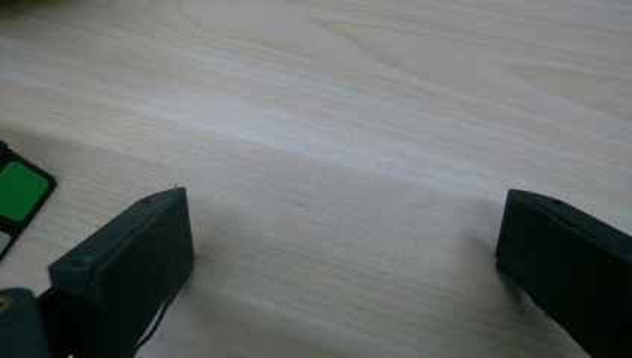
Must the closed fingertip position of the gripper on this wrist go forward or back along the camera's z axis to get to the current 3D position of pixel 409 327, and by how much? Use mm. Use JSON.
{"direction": "back", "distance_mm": 22}

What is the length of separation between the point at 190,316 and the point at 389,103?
10.0 cm

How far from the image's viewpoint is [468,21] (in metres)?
0.149

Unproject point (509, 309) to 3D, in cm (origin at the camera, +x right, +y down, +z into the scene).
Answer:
(5.5, 3.7, 9.2)

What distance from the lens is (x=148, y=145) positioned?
11.7 cm

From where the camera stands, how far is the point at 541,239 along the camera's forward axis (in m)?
0.072

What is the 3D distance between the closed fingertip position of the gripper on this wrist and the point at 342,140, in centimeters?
2.1

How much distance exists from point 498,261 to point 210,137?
4.09 inches

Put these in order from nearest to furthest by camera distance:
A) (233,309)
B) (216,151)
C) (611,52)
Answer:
(233,309) → (216,151) → (611,52)

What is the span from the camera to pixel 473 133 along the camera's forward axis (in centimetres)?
12.0

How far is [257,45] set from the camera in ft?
0.462

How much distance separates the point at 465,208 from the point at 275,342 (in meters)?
0.072

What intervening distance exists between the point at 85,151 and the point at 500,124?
153 millimetres

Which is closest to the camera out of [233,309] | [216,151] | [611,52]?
[233,309]

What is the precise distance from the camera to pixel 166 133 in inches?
4.71

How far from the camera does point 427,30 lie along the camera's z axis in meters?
0.146

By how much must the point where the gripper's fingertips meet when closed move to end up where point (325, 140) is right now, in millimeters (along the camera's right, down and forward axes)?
(-5, -20, 6)

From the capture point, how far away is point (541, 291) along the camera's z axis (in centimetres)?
7.3

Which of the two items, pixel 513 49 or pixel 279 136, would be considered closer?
pixel 279 136

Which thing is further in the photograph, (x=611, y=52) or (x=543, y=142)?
(x=611, y=52)

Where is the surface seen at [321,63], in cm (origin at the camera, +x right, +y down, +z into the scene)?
(0.2, -4.8, 13.6)

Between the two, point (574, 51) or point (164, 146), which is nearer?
point (164, 146)

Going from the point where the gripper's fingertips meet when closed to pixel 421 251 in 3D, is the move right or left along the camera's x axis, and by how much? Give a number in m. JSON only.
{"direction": "right", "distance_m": 0.024}

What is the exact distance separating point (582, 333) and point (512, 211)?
28 millimetres

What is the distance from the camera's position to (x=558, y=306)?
0.227 ft

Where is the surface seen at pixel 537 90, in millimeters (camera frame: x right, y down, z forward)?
(90, -36, 130)
